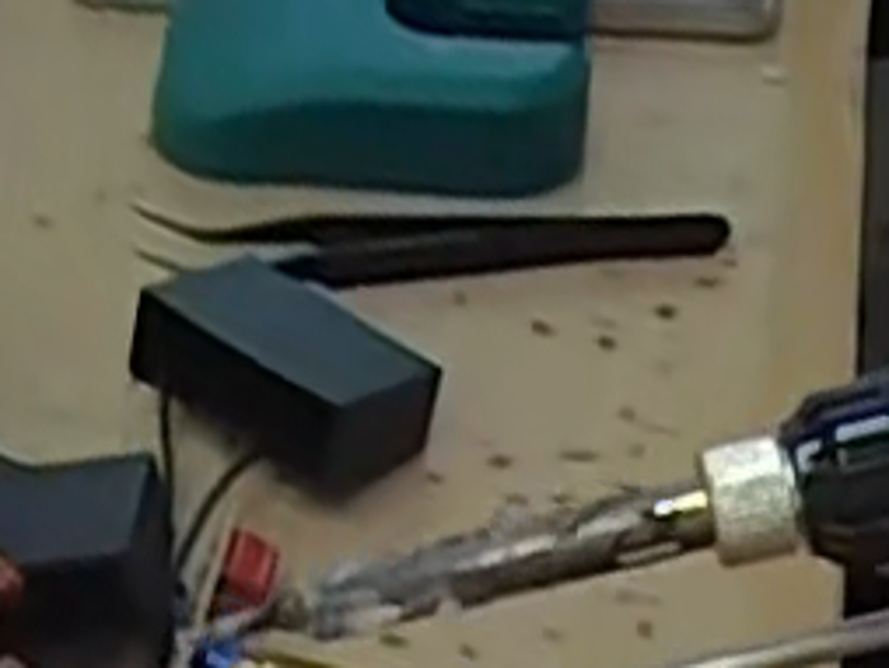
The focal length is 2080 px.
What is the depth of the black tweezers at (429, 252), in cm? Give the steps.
Edge pixels: (143, 218), (730, 229)
True size across the view ≈ 11.6 cm
Size in pixels = √((730 − 143)² + (229 − 218)²) = 587 px
Distance = focal length × true size / size in pixels = 2080 × 11.6 / 587 = 41.1 cm
